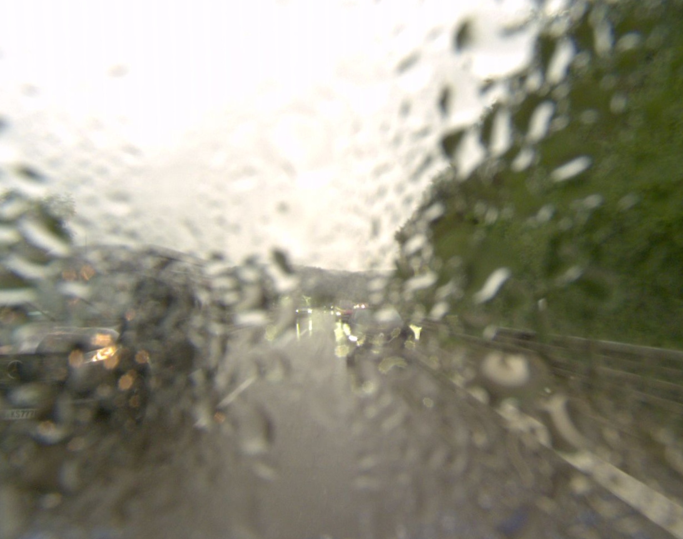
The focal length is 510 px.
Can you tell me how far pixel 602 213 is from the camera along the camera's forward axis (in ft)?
36.3

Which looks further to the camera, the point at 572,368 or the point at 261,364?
the point at 261,364

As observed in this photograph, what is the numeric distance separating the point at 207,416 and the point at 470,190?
34893 mm

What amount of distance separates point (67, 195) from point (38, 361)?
18217 mm

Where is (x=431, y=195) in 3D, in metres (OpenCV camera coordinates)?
(11.52, -9.27, 65.41)

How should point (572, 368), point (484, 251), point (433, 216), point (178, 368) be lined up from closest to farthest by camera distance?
point (572, 368)
point (178, 368)
point (484, 251)
point (433, 216)

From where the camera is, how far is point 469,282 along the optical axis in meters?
20.3

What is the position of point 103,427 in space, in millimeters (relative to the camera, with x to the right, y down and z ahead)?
(-2901, 1942, 6075)

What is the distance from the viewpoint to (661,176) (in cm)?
917

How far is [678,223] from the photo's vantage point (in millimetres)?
8892

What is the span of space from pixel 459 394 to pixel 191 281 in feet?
17.9

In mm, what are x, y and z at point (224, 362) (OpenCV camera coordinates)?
(-2785, 2226, 11931)

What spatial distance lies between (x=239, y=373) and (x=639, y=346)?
28.1ft

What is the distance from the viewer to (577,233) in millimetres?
11731

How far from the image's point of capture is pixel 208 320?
1028cm

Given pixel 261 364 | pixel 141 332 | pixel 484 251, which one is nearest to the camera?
pixel 141 332

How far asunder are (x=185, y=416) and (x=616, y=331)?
8451 mm

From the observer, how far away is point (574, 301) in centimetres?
1185

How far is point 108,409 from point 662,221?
9418mm

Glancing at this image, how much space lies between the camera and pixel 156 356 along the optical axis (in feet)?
24.0

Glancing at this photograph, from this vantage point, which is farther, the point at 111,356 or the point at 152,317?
the point at 152,317

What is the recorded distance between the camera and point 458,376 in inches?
428

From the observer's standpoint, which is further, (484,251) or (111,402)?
(484,251)
